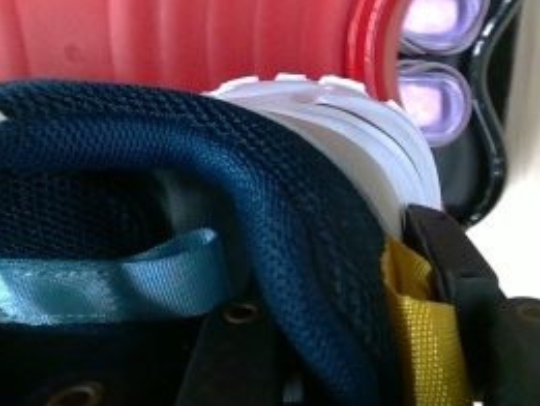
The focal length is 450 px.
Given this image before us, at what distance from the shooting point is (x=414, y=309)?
0.071 meters

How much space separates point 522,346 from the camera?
6.0cm

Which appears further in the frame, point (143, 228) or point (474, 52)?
point (474, 52)

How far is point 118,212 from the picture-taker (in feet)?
0.302

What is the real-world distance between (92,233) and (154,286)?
0.051 feet

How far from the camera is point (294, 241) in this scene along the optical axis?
2.85 inches

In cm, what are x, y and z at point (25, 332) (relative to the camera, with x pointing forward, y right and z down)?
(9.5, -4.9, 2.6)

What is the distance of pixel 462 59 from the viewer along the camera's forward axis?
32.6 cm

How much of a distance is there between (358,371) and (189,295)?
4.0cm

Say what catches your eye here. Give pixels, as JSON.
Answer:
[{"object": "navy mesh collar", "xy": [193, 141]}, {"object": "red shelf", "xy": [141, 27]}]

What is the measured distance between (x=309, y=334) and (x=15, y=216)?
0.058m

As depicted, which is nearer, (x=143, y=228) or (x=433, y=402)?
(x=433, y=402)

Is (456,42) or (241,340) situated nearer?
(241,340)

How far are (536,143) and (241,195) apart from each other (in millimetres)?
425

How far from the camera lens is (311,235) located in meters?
0.073

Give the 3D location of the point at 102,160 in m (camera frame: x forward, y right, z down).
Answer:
(0.081, -0.028, -0.007)

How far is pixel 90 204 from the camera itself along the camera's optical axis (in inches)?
3.53

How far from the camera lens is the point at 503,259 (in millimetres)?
448
